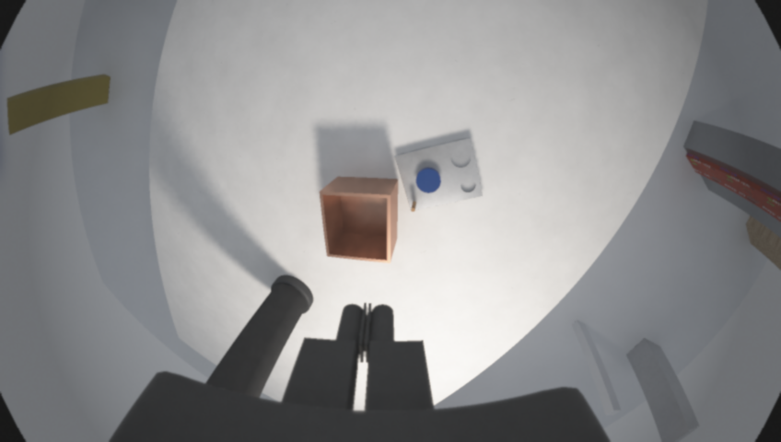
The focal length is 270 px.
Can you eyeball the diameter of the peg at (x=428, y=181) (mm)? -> 33 millimetres
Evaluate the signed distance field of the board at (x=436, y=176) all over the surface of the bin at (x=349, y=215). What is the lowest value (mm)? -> 6 millimetres
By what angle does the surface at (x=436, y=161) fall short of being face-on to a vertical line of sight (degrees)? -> 0 deg
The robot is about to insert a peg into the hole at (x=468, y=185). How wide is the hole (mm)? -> 20 millimetres
